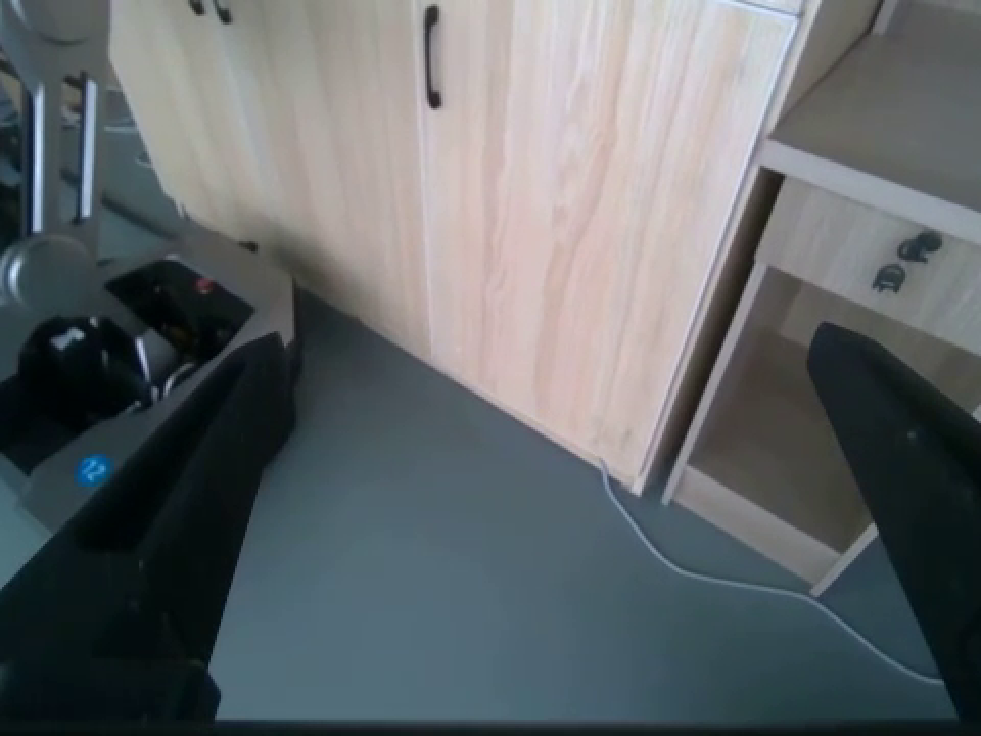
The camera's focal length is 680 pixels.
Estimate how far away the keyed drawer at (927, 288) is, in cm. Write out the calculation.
True size ≈ 9.0 cm
Edge pixels: (913, 326), (946, 238)
Size in pixels = √((946 - 913)² + (326 - 238)²) = 94 px
Distance = focal length · true size / size in pixels = 680 · 9.0 / 94 = 65.1 cm
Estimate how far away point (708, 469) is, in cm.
104.1
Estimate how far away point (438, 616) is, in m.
1.002
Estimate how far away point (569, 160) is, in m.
0.779
